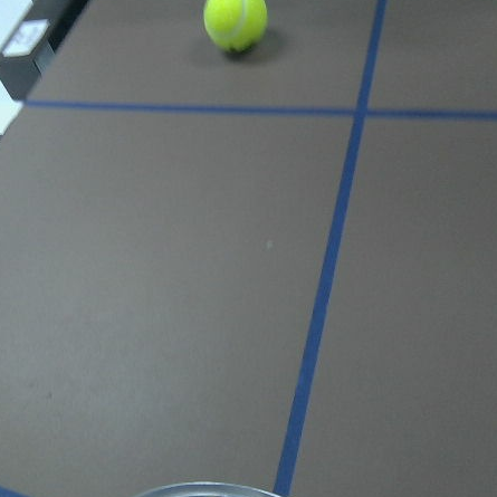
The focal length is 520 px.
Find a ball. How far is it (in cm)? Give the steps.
Location: (235, 15)
Opposite edges: (204, 22), (266, 22)
Size in pixels = 266 - 204 = 62 px
Physical size ≈ 6.7 cm
Depth = focal length * physical size / size in pixels = 520 * 6.7 / 62 = 56.2 cm
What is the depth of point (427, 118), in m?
0.47
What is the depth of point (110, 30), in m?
0.69
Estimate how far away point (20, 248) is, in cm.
50.2
